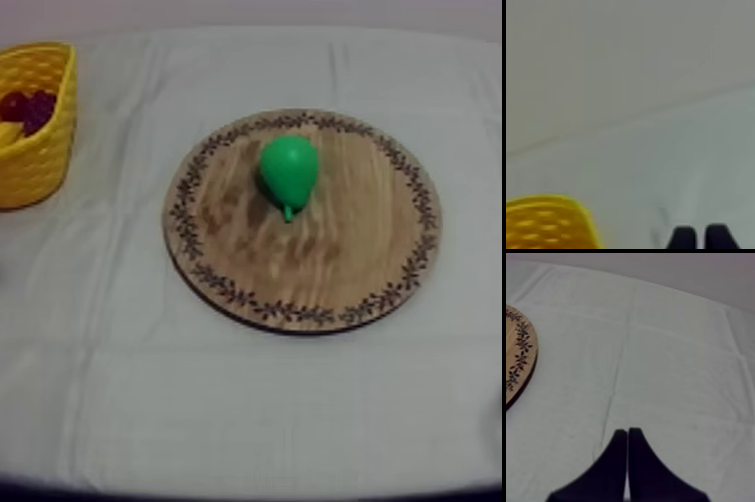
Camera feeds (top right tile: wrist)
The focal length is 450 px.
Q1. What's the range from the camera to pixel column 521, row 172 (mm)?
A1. 658 millimeters from the camera.

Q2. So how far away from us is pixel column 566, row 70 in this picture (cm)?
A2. Close to 62.4 centimeters.

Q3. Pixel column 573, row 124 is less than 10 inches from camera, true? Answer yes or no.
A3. No

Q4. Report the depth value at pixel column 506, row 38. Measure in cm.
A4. Depth: 57.0 centimeters.

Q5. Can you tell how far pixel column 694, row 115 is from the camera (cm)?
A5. The camera is 70.7 centimeters from pixel column 694, row 115.

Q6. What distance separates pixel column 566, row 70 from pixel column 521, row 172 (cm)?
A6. They're about 16.7 centimeters apart.

